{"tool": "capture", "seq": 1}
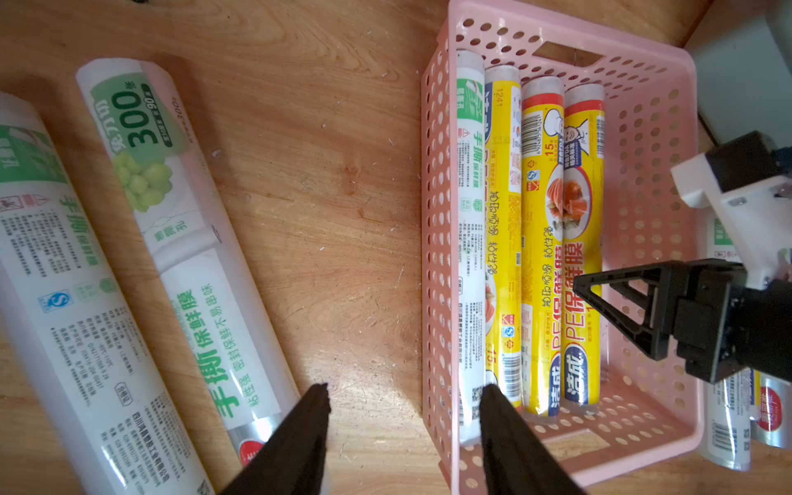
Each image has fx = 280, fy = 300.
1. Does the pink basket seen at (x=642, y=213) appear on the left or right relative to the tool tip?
Easy: right.
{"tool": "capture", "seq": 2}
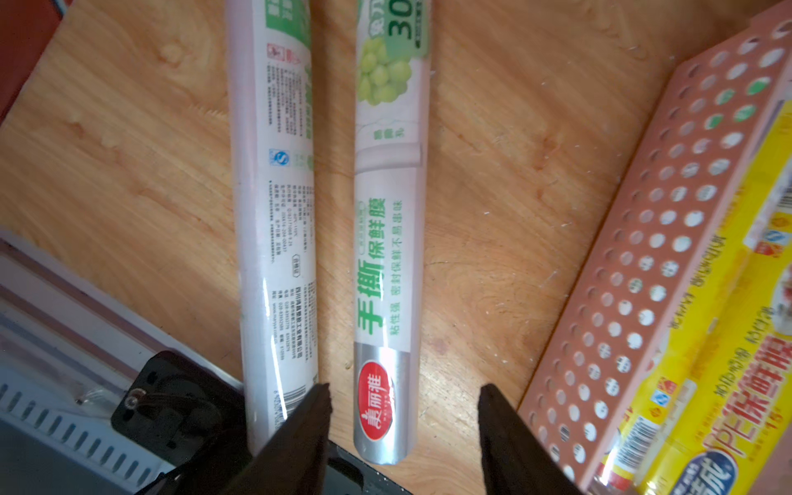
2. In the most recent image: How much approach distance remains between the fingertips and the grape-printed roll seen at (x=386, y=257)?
Estimated 0.086 meters.
